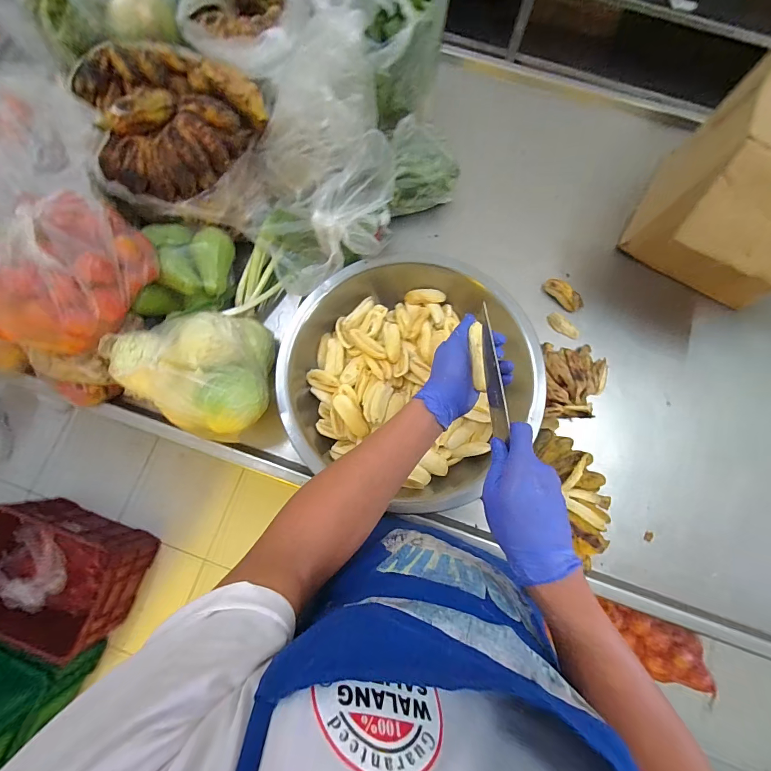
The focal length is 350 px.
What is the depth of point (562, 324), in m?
0.759
